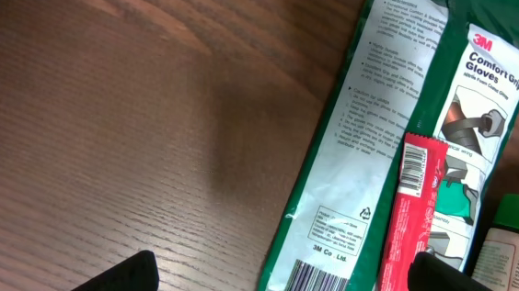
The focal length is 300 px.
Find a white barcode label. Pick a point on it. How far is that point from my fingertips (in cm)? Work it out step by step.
Where the fingertips would meet: at (278, 268), depth ≈ 9.5 cm
White barcode label: at (414, 152), depth ≈ 19.5 cm
Ahead = object depth - fingertip depth = 19.5 - 9.5 = 10.0 cm
Right of the fingertips ≈ 8.8 cm
Down from the fingertips ≈ -4.0 cm
Distance = √(ahead² + right² + down²) = √(10.0² + 8.8² + (-4.0)²) = 13.9 cm
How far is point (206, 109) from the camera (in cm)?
19.3
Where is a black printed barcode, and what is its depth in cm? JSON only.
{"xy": [314, 289], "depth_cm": 19.1}
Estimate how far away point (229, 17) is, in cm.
19.4
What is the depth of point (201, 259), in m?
0.19
